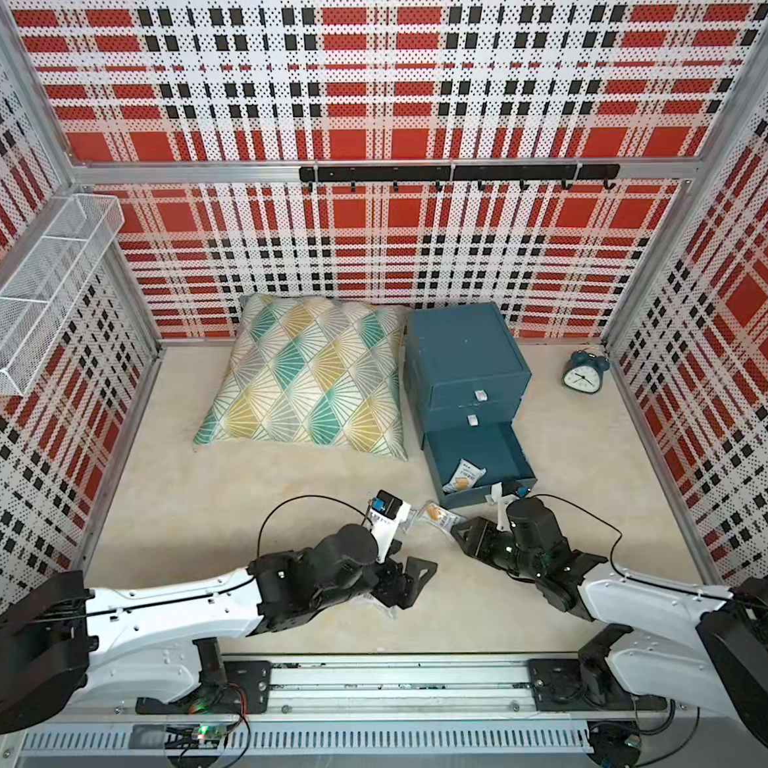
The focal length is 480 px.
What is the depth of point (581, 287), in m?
1.177
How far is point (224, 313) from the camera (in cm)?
124.1
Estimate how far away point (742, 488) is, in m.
0.855
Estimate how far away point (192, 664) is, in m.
0.625
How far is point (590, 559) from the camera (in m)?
0.661
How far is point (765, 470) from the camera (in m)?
0.804
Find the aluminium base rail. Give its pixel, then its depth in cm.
(466, 712), 73.2 cm
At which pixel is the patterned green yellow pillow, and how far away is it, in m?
(307, 371), 0.962 m
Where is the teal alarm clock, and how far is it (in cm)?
(584, 371), 109.8 cm
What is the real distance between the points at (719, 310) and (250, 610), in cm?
96.0
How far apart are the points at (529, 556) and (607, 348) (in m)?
0.776
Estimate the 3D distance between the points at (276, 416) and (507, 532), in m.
0.468
